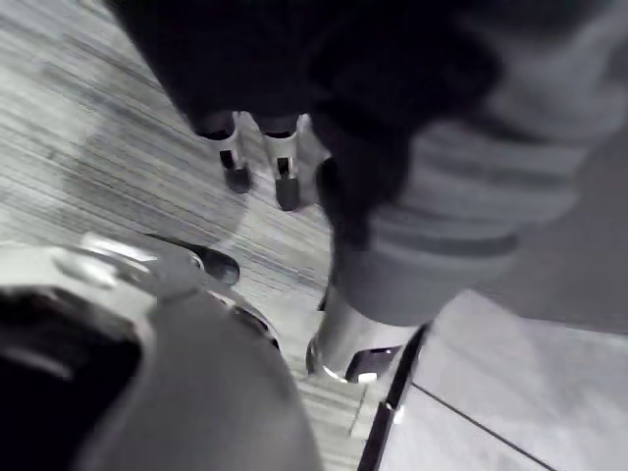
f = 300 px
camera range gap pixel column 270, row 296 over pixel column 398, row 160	22.3 inches
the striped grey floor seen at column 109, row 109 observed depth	19.7 inches
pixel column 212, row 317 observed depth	5.3 inches
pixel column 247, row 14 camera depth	2.9 inches
